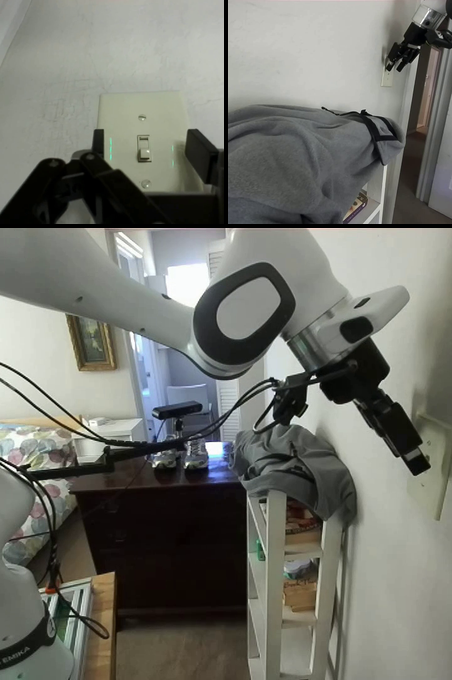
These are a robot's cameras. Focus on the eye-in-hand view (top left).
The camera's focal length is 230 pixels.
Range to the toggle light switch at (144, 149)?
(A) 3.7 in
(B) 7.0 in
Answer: B
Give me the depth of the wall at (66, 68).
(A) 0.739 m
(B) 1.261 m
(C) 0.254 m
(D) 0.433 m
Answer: C
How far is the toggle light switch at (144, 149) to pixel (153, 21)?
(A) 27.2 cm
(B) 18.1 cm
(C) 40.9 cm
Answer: B
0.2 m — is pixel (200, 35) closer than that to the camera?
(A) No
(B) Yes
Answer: A
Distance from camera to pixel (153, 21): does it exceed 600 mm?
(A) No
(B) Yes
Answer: A
